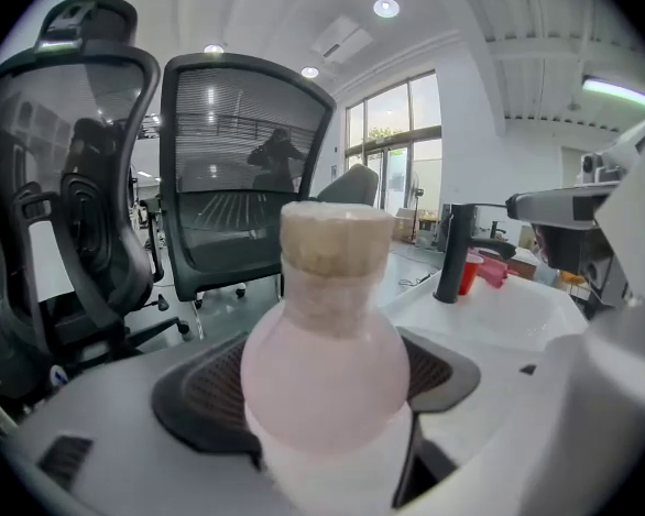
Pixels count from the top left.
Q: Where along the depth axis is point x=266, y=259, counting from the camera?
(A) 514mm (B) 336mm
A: A
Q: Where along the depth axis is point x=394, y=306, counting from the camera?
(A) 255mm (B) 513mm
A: A
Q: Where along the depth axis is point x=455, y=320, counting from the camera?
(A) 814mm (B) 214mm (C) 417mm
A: B
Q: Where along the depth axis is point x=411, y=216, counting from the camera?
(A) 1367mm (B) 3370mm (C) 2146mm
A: B
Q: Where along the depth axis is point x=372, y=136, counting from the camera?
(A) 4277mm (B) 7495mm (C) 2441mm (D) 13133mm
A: A
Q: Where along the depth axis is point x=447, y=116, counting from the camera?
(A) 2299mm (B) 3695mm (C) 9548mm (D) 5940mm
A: A
